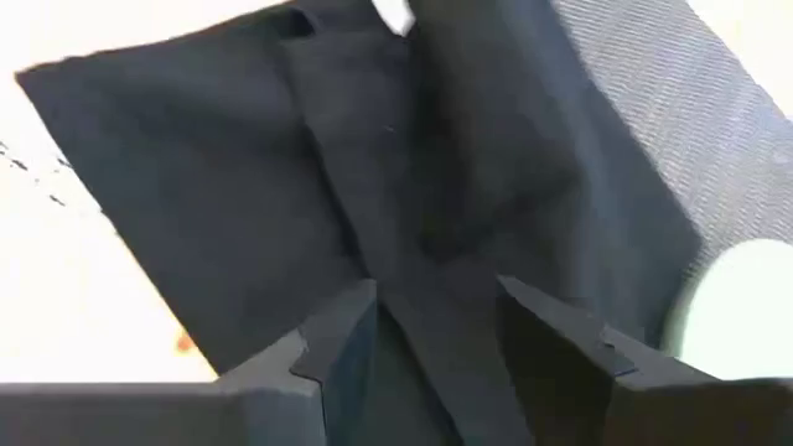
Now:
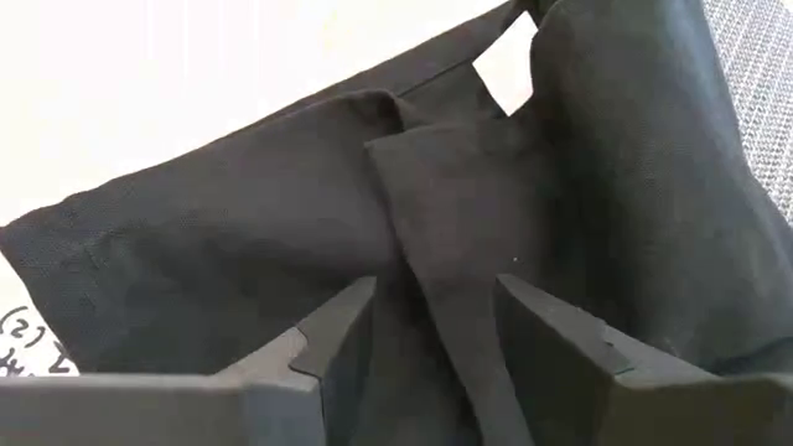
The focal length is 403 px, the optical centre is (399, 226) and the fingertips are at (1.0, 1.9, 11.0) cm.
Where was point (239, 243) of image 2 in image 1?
[192, 108]
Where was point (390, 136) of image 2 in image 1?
[299, 39]
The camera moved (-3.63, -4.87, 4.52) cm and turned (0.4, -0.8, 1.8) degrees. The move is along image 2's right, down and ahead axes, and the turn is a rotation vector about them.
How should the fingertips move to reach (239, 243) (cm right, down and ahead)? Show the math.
In image 1: (192, 108)
Lens distortion: small
With the camera's turn undone = (192, 108) rotated by (-0.4, 0.8, -1.8) degrees = (196, 118)
Parallax in y = 118 − 243 = -125 px
Pixels from centre = 118 − 226 = -108 px
Depth = (focal length × move down − pixels from centre × move ahead) / parallax = (403 × (-4.87) − (-108) × 4.52) / (-125) = (-1962.61 − (-488.16)) / (-125) = -1474.45 / (-125) = 11.8 cm
Right of the camera = (x − centre x) × depth / focal length = (239 − 399) × 11.8 / 403 = -4.7 cm
Down from the camera = (y − centre y) × depth / focal length = (243 − 226) × 11.8 / 403 = 0.5 cm
Offset = (right, down, depth) − fingertips = (-4.7, 0.5, 11.8) − (1.0, 1.9, 11.0) = (-5.7, -1.4, 0.8) cm
Between the fingers? no
